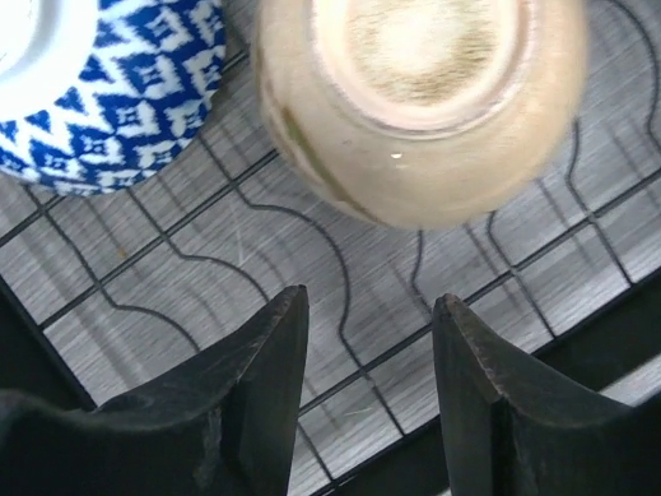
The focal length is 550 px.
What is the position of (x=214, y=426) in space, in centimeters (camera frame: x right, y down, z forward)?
(-1.4, 2.2, 6.9)

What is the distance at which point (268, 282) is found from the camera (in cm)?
24.4

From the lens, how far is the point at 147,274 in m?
0.25

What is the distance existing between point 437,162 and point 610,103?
0.11 m

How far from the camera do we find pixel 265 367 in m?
0.10

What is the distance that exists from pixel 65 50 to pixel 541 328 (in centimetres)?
20.2

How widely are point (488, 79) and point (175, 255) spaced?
0.16 metres

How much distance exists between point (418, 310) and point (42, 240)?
170mm

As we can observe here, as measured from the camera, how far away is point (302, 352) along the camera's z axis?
14.2 cm

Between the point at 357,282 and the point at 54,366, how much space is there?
127 mm

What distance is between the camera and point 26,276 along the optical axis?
260 millimetres

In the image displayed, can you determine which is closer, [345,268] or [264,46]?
[264,46]

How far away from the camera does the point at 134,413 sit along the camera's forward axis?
0.234 ft

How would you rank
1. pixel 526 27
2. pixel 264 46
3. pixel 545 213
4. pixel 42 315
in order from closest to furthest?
pixel 526 27 → pixel 264 46 → pixel 545 213 → pixel 42 315

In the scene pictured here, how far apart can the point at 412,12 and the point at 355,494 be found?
17.4 centimetres

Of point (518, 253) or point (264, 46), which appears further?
point (518, 253)

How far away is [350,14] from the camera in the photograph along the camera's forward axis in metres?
0.14

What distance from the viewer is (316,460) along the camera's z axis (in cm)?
25.0

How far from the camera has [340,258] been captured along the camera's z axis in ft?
0.78

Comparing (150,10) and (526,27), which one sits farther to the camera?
(150,10)

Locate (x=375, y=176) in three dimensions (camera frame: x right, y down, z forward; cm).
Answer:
(1.3, -2.0, 15.5)

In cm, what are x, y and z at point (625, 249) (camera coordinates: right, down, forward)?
(12.3, 0.1, 21.9)

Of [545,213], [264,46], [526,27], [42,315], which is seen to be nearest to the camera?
[526,27]
